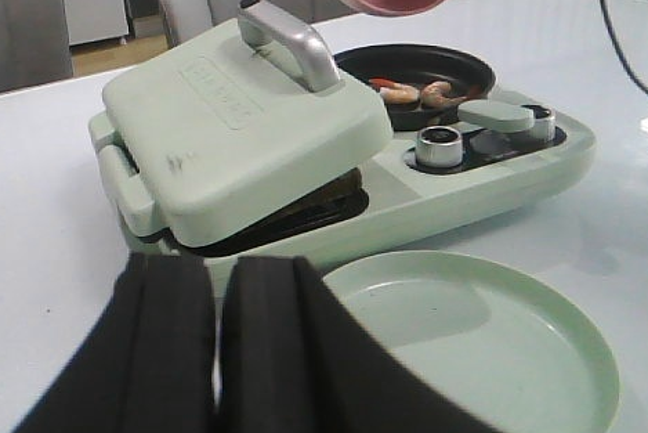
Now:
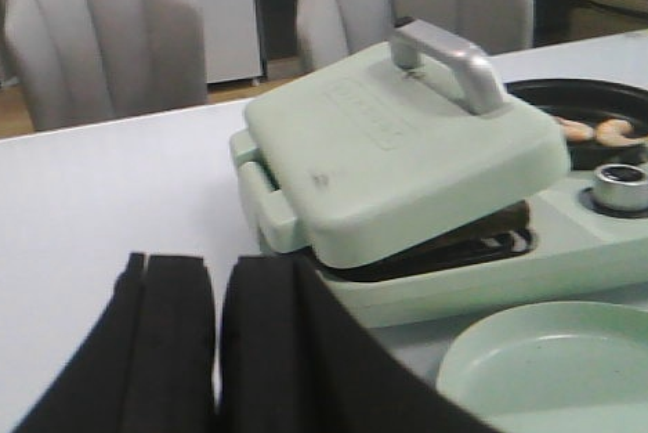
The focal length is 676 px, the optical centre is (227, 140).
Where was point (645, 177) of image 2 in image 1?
[458, 137]
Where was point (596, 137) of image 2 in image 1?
[421, 99]
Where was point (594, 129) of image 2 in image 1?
[421, 91]
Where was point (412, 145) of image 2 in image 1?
[257, 124]
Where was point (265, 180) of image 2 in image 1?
[125, 164]
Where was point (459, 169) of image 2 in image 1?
[297, 146]
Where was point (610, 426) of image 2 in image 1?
[429, 360]
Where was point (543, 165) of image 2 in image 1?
[370, 136]
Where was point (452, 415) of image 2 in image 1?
on the gripper
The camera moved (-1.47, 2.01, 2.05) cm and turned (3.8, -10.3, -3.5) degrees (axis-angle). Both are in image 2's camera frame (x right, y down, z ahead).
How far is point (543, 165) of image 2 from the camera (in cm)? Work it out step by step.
Match in image 1: (370, 136)
Lens distortion: small
Without the rotation = (370, 136) rotated by (-3.8, 10.3, 3.5) degrees = (503, 195)
Shift in x = 503 - 543 = -40 px
Pixels from centre = 503 - 227 = 276 px
Depth = (focal length · move right - pixels from centre · move ahead) / shift = (676 · (-1.47) - 276 · 2.05) / (-40) = (-993.72 - 565.8) / (-40) = -1559.52 / (-40) = 39.0 cm
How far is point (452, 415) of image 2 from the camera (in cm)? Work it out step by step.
Match in image 1: it moves with the camera, so can't triangulate
Depth ≈ 7.1 cm
